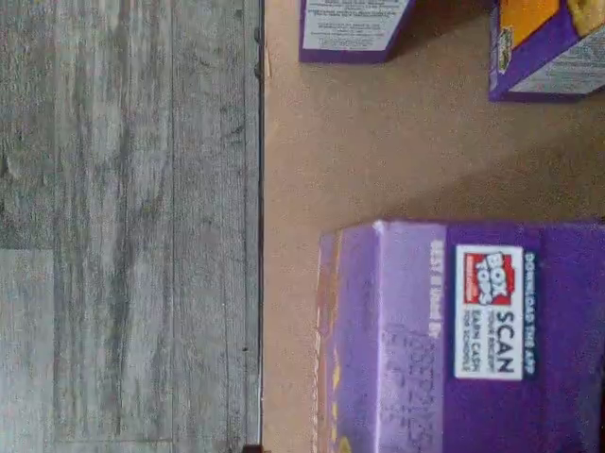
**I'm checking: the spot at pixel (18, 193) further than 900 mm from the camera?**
no

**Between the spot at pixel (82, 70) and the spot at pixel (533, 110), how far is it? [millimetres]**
279

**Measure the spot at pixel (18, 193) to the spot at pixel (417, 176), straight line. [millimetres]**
254

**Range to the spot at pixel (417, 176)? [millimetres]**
311

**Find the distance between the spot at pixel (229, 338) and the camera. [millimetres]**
377

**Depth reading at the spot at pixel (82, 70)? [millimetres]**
373

